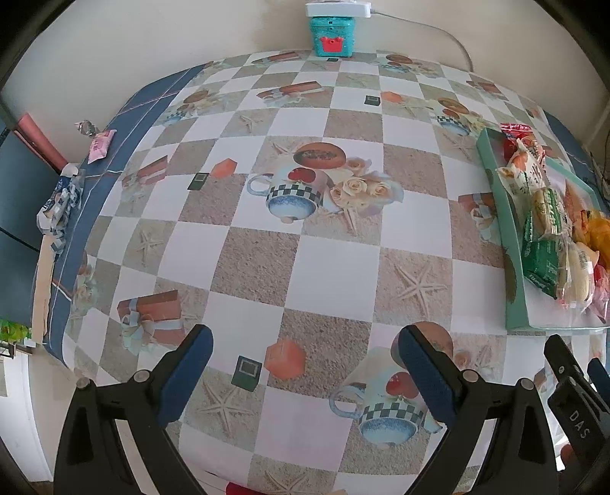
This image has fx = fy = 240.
**depth of point [187, 439]**
about 14.3 centimeters

**In this photo, does point [495, 355] lie less than 8.5 centimeters from the point the shot was taken from?**
no

**how much deeper in the frame is point [500, 200] than point [369, 454]**
about 4.0 centimeters

